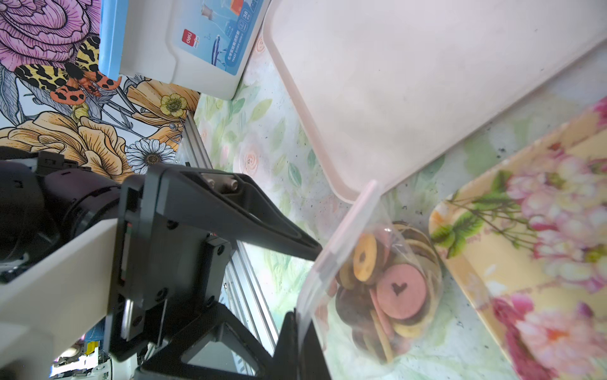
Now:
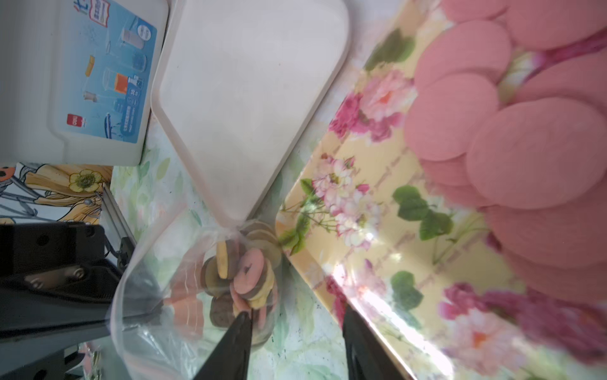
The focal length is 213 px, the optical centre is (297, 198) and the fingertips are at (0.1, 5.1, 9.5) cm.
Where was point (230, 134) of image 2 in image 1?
[370, 86]
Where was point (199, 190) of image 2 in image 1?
[312, 145]
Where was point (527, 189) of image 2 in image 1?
out of view
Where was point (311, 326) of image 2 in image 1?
[439, 338]
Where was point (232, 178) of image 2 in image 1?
[364, 140]
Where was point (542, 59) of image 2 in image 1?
out of view
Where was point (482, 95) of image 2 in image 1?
out of view
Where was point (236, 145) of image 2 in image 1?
[377, 102]
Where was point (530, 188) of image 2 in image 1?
out of view
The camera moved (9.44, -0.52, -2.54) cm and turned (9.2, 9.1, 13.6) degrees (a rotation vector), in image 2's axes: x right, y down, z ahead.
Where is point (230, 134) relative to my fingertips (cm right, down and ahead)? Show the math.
Same point in image 1: (370, 86)
Lens distortion: small
With the camera's turn undone = (370, 86) rotated by (-9.2, -9.1, -13.6) degrees = (309, 120)
Parallax in x = 309 - 230 = 79 px
Pixels from centre = 309 - 297 = 12 px
Depth = (focal length · move right - pixels from centre · move ahead) / parallax = (213 · 9.44 - 12 · (-2.54)) / 79 = (2010.72 - (-30.48)) / 79 = 2041.2 / 79 = 25.8 cm
Right of the camera ≈ -8.2 cm
Down from the camera ≈ -7.2 cm
Offset = (right, down, depth) - fingertips = (-8.2, -7.2, 25.8) - (0.1, 5.1, 9.5) = (-8.3, -12.3, 16.3) cm
Between the fingers? no
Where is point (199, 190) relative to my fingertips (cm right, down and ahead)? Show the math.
Same point in image 1: (312, 145)
Lens distortion: small
With the camera's turn undone = (312, 145) rotated by (-9.2, -9.1, -13.6) degrees = (270, 182)
Parallax in x = 270 - 199 = 71 px
Pixels from centre = 270 - 297 = -27 px
Depth = (focal length · move right - pixels from centre · move ahead) / parallax = (213 · 9.44 - (-27) · (-2.54)) / 71 = (2010.72 - 68.58) / 71 = 1942.14 / 71 = 27.4 cm
Right of the camera ≈ -12.7 cm
Down from the camera ≈ -0.9 cm
Offset = (right, down, depth) - fingertips = (-12.7, -0.9, 27.4) - (0.1, 5.1, 9.5) = (-12.8, -6.0, 17.9) cm
Between the fingers? no
